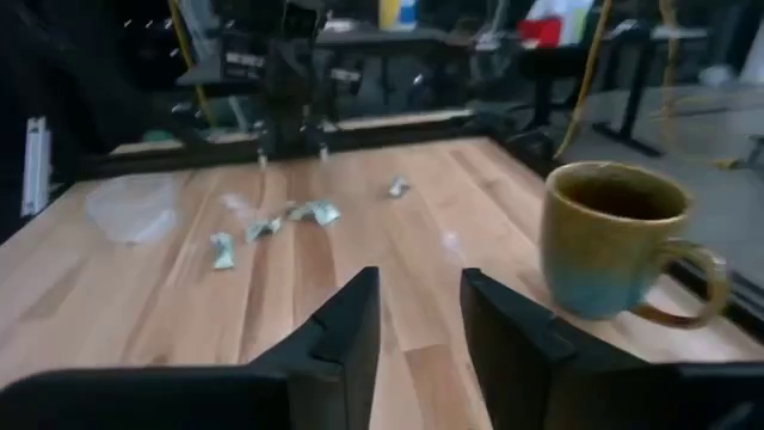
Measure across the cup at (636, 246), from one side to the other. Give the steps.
Real size ≈ 11.6 cm
Opposite edges: (630, 310), (644, 170)
Size in pixels = sqrt((644 - 630)^2 + (310 - 170)^2) = 141 px
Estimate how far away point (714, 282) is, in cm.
23.8
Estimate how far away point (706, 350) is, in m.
0.297
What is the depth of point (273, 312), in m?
0.358
